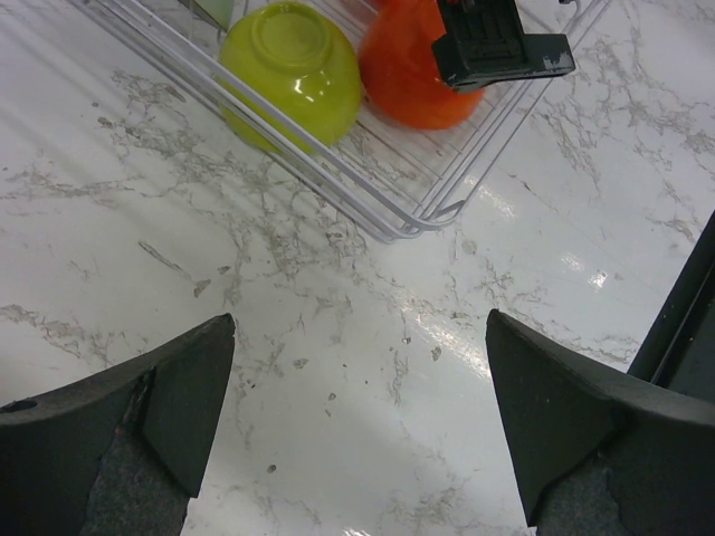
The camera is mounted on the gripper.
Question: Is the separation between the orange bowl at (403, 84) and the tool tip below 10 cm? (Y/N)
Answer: N

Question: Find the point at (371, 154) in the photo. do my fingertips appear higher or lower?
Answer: lower

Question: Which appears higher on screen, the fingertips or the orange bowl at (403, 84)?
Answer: the orange bowl at (403, 84)

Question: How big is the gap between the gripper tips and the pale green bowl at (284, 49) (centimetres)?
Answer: 22.0 cm

